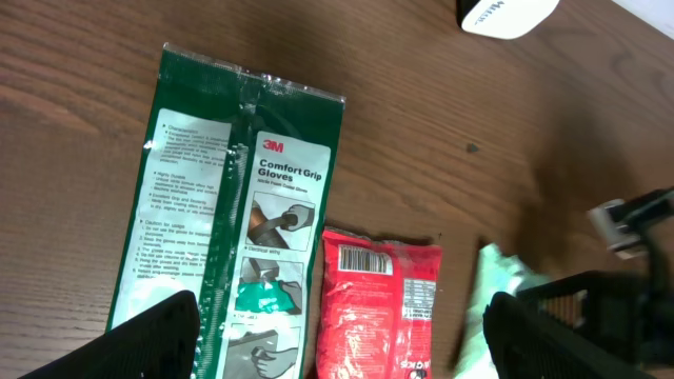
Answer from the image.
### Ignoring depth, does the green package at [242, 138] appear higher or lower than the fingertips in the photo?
higher

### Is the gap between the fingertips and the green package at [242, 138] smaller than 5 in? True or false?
false

